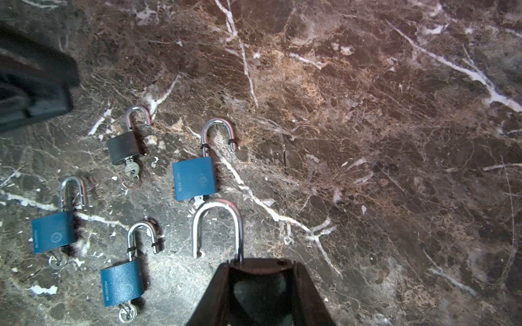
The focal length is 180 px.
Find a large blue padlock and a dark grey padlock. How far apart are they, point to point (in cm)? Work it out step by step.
Large blue padlock: pixel (53, 228), depth ~ 19.8 cm
Dark grey padlock: pixel (124, 147), depth ~ 20.7 cm
Gap in the image plane ~ 10.8 cm
Depth gap = 20.7 - 19.8 = 0.9 cm
Straight-line distance = sqrt(gap in the image plane**2 + depth gap**2) = sqrt(10.8**2 + 0.9**2) = 10.8 cm
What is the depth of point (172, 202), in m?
0.209
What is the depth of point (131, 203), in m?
0.211
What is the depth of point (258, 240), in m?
0.200
